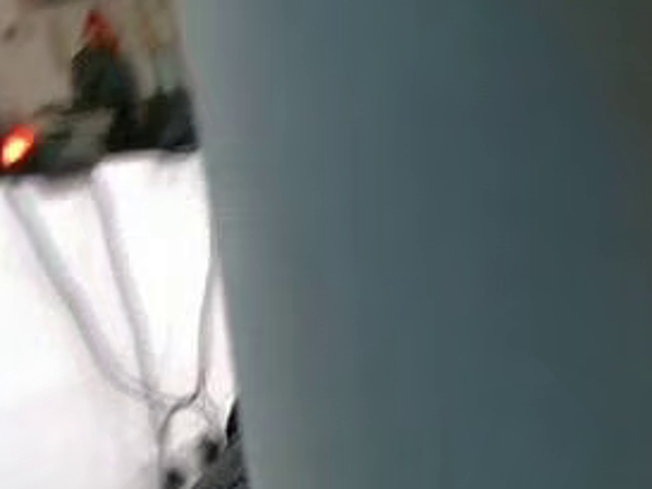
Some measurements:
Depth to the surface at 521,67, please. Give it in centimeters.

3.9 cm

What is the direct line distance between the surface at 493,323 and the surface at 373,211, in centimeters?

0.8 cm

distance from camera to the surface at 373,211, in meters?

0.046 m

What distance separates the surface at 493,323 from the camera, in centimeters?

4.4 cm

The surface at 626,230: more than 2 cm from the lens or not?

yes

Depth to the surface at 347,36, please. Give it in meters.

0.043 m

